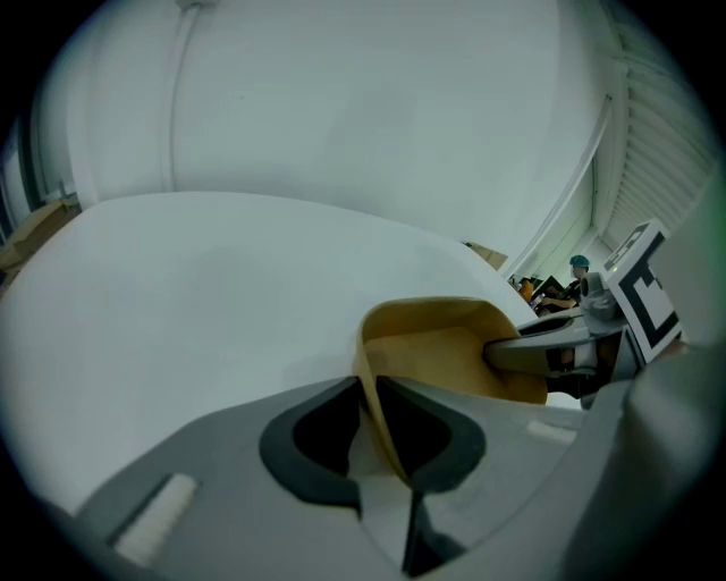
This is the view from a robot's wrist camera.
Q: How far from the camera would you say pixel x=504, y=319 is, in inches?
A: 5.6 in
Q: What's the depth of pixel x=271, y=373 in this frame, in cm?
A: 10.2 cm
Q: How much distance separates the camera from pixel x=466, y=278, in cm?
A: 30.7 cm
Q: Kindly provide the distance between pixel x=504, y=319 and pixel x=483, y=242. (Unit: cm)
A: 81.9 cm
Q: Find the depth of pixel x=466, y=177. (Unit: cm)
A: 46.8 cm
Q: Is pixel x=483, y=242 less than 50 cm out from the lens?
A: nope
